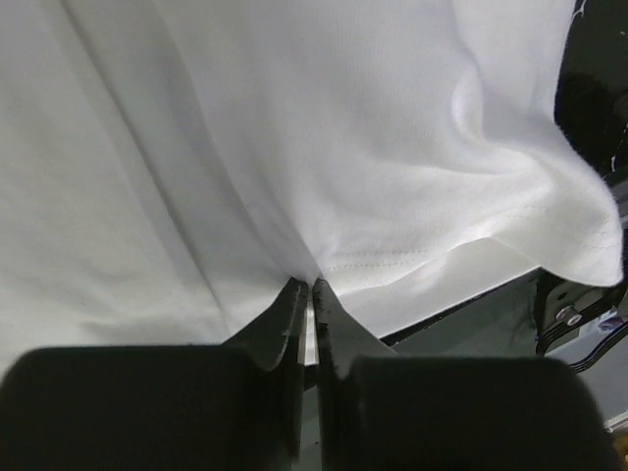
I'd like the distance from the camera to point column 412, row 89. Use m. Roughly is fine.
Roughly 0.10 m from the viewpoint.

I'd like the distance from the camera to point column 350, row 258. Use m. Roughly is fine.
Roughly 0.14 m from the viewpoint.

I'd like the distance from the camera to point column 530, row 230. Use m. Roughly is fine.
Roughly 0.14 m from the viewpoint.

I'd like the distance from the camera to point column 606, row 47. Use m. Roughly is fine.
Roughly 0.13 m from the viewpoint.

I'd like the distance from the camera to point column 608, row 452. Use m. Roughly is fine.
Roughly 0.03 m from the viewpoint.

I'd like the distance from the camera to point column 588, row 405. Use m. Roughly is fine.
Roughly 0.03 m from the viewpoint.

